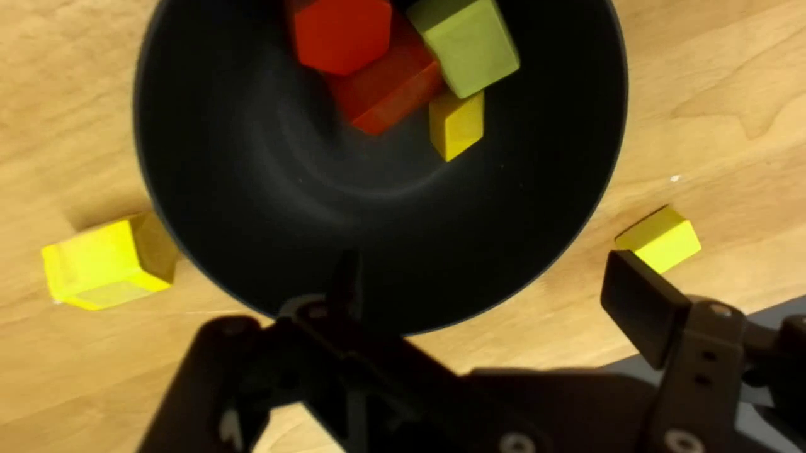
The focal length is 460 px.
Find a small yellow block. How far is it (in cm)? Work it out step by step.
Location: (458, 122)
Edges: (429, 126), (483, 125)
Apparent size = √((483 - 429)² + (126 - 125)²) = 54 px
Physical size ≈ 2.4 cm
Depth = focal length × physical size / apparent size = 460 × 2.4 / 54 = 20.4 cm
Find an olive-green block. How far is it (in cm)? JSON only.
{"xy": [475, 50], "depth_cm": 16.9}
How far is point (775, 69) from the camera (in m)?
0.242
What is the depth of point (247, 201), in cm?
20.1
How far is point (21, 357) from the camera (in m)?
0.265
